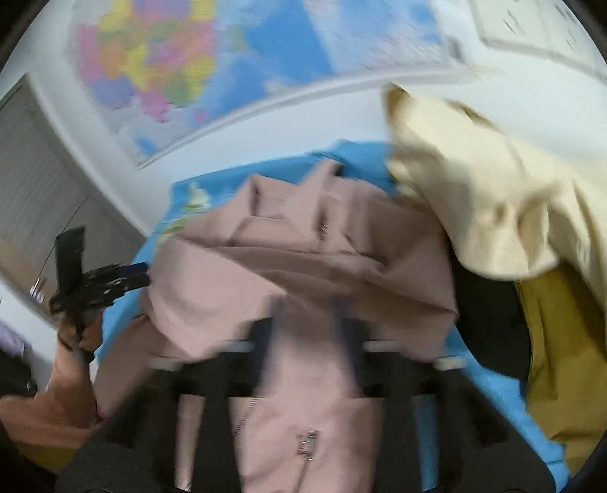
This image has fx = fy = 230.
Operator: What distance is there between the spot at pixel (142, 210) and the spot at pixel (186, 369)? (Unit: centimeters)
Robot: 122.2
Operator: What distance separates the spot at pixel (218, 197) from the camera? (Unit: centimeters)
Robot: 44.9
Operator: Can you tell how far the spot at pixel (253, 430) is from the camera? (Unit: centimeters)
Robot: 16.1
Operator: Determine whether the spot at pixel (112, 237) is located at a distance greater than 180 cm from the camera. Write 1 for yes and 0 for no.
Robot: 0
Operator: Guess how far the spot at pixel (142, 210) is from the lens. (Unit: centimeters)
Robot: 97.6
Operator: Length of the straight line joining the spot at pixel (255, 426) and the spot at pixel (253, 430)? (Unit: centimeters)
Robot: 0.5
